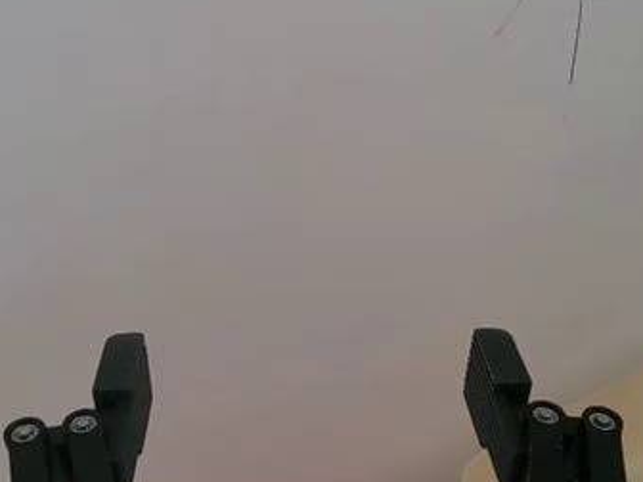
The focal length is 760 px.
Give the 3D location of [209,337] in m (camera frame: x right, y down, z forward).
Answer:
(-0.068, 0.059, 0.456)

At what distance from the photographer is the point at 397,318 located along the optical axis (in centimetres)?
53.3

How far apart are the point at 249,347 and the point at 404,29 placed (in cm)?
22.3

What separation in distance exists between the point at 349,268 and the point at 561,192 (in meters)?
0.20

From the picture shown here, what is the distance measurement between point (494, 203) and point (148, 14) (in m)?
0.29

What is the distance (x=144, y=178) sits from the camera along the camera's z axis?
41.6cm

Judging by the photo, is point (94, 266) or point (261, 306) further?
point (261, 306)

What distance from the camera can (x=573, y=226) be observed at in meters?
0.61

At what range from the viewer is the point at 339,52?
0.47 meters

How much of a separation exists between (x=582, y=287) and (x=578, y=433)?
0.52 meters

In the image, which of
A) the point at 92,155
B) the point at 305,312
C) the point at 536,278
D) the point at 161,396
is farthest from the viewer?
the point at 536,278

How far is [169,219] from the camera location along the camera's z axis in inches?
16.85

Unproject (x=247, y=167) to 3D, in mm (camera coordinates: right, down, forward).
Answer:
(-43, -43, 448)

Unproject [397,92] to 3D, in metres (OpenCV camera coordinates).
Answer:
(0.048, -0.095, 0.495)

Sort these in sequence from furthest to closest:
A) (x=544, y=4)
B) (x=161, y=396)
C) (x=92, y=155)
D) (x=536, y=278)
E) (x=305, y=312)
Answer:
(x=536, y=278) → (x=544, y=4) → (x=305, y=312) → (x=161, y=396) → (x=92, y=155)

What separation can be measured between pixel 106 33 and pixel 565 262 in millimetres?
402

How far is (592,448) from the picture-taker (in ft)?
0.47

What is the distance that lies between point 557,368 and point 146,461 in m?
0.36

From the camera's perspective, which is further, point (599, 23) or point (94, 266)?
point (599, 23)

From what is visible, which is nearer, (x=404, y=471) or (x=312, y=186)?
(x=312, y=186)

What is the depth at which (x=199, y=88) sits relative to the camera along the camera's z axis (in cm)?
42.3

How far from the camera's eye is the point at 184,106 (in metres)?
0.42

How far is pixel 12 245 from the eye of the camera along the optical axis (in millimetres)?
385
